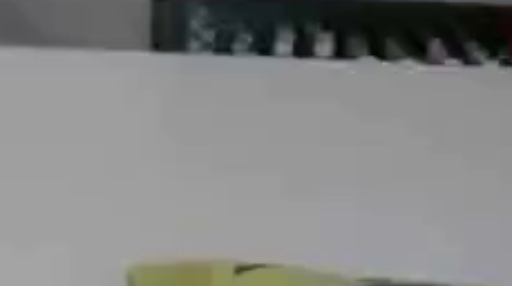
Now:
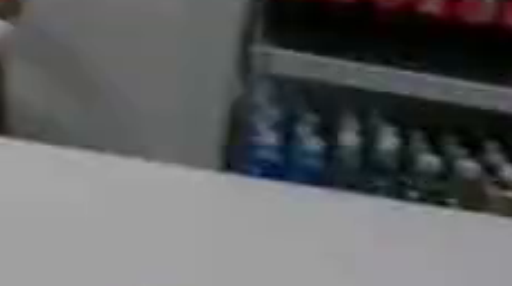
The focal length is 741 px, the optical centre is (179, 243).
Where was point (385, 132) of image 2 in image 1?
[321, 40]
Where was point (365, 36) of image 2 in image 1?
out of view
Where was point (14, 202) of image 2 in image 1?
out of view
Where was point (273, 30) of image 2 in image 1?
out of view
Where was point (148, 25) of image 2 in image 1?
out of view
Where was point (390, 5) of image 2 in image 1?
out of view
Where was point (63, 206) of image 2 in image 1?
out of view
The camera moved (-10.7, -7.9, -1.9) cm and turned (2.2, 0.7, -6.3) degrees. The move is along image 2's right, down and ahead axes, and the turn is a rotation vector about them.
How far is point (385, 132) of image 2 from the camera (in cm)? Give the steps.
Same point in image 1: (321, 40)
Lens distortion: small
With the camera's turn undone = (321, 40) rotated by (-2.2, -0.7, 6.3) degrees = (330, 87)
Disparity in x = 330 - 385 = -55 px
Pixels from centre = 330 - 179 = 151 px
Depth = (focal length * move right - pixels from centre * move ahead) / disparity = (741 * (-10.7) - 151 * (-1.9)) / (-55) = (-7928.7 - (-286.9)) / (-55) = -7641.8 / (-55) = 138.9 cm
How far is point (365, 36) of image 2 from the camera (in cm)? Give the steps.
Same point in image 1: out of view, so can't triangulate
Depth ~ 127.0 cm
